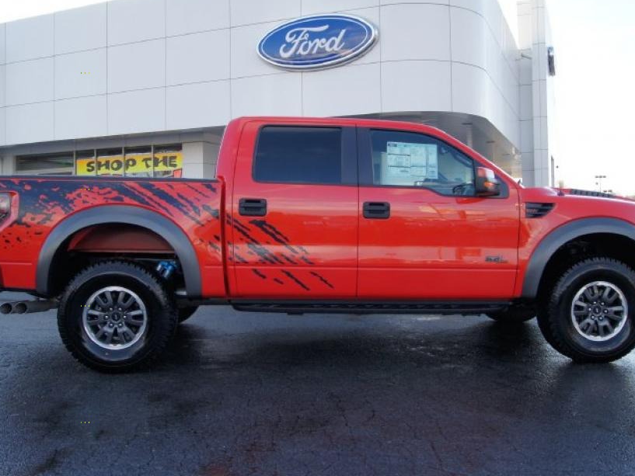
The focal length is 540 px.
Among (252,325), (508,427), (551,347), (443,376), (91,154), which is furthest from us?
(91,154)

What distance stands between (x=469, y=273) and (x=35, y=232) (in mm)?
3539

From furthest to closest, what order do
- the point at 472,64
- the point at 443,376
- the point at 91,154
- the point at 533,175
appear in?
the point at 533,175 → the point at 91,154 → the point at 472,64 → the point at 443,376

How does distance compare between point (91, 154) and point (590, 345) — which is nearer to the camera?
point (590, 345)

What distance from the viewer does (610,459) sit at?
117 inches

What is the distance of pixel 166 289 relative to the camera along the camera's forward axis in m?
4.56

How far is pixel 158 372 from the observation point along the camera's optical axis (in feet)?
15.0

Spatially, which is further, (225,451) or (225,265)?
(225,265)

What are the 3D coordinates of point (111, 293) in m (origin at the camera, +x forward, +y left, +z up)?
(4.50, 1.69, -0.45)

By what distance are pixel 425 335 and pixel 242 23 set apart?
12320 mm

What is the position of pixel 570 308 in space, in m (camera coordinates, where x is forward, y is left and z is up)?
(4.58, -2.13, -0.60)

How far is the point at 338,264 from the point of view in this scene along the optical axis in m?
4.42

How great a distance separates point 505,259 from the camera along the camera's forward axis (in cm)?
448

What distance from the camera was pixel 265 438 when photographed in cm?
326

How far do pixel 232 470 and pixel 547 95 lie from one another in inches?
984

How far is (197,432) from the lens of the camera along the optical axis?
3345mm

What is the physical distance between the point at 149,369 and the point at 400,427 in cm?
226

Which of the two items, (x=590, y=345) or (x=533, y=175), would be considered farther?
(x=533, y=175)

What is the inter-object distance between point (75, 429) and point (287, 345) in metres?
2.38

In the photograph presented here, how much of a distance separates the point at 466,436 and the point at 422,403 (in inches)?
22.5

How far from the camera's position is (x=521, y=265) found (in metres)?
4.49

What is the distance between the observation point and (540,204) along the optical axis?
4534 mm

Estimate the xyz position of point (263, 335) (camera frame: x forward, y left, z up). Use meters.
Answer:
(5.92, 0.59, -1.05)
